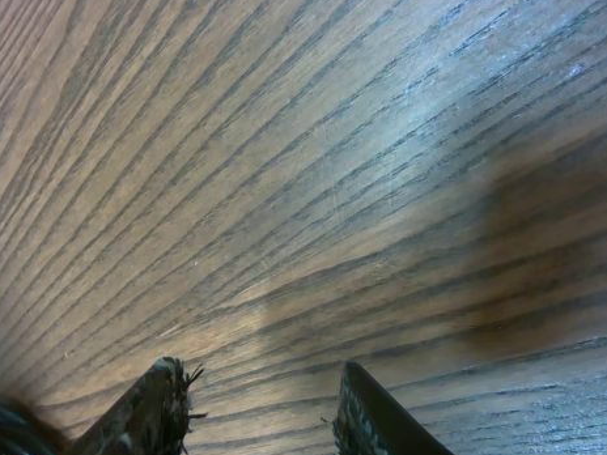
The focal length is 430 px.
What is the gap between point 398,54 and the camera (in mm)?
103

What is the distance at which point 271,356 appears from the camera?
0.440 feet

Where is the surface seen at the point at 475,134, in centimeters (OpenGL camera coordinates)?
(3.9, 2.1, -9.9)

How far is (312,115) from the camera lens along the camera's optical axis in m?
0.114

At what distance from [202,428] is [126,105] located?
11.9 centimetres

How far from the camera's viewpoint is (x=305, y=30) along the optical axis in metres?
0.111

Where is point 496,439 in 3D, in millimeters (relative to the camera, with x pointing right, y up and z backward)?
(48, -53, -110)

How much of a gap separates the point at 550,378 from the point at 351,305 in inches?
1.91

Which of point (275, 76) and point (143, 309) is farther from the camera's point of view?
point (143, 309)

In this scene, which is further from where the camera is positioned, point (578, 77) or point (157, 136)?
point (157, 136)

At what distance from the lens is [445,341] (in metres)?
0.111

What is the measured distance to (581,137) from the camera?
0.091 meters

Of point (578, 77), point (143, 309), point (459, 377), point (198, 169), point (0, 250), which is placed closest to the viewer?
point (578, 77)

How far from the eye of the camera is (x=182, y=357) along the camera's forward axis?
0.150 metres

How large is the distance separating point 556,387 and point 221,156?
105 millimetres

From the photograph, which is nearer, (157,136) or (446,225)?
(446,225)

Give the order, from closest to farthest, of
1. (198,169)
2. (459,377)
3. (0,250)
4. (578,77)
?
(578,77) → (459,377) → (198,169) → (0,250)

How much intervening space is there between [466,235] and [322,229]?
0.120ft

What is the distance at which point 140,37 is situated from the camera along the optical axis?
13.3cm

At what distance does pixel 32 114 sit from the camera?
16.3 cm

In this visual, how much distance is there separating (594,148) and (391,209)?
43 millimetres

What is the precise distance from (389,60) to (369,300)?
0.061 m

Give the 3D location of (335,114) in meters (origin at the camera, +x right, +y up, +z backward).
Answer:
(0.008, 0.029, -0.111)
